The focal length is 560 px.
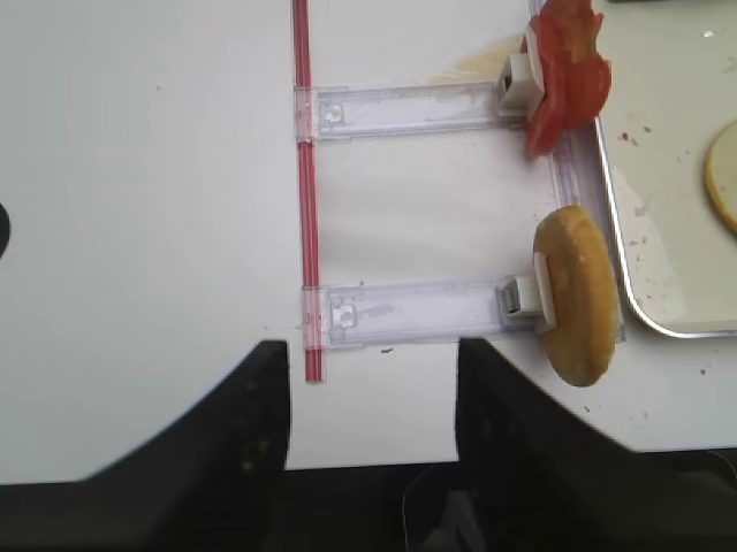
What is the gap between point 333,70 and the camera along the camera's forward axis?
0.388 m

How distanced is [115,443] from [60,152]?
19.3 centimetres

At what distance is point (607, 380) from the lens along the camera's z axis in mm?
336

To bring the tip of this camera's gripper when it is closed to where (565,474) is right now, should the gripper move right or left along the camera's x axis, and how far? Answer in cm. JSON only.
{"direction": "right", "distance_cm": 2.2}

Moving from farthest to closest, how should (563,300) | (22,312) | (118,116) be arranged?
(118,116) > (22,312) > (563,300)

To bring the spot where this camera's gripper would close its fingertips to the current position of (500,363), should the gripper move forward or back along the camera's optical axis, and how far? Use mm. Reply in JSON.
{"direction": "back", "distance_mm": 19}

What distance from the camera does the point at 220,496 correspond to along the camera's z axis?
0.229 ft

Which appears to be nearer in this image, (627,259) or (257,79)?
(627,259)

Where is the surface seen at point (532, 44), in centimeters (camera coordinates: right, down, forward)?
(9.7, -12.2, 33.8)

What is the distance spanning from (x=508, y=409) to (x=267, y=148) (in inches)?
12.48

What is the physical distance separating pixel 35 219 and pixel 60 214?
0.016 meters

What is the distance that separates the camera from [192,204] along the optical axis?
0.368m

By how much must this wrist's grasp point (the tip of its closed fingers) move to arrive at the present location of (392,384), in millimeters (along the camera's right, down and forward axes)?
(12, 53, 217)

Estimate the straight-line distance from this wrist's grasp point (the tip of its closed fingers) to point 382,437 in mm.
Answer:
225

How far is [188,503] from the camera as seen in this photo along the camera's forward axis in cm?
6.1

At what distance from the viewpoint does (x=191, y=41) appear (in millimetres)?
396

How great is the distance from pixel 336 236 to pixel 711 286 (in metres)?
0.231

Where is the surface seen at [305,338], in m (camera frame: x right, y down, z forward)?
(-0.039, 0.055, 0.345)

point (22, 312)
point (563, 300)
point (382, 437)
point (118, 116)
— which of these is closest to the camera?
point (563, 300)

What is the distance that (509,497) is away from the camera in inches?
3.26

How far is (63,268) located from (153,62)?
0.152 m

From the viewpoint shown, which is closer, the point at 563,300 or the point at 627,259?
the point at 563,300

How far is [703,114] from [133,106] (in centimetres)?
37.9

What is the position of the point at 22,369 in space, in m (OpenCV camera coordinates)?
(-0.211, 0.073, 0.345)

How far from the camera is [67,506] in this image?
6.0cm

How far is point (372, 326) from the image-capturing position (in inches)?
13.60

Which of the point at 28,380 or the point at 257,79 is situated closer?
the point at 28,380
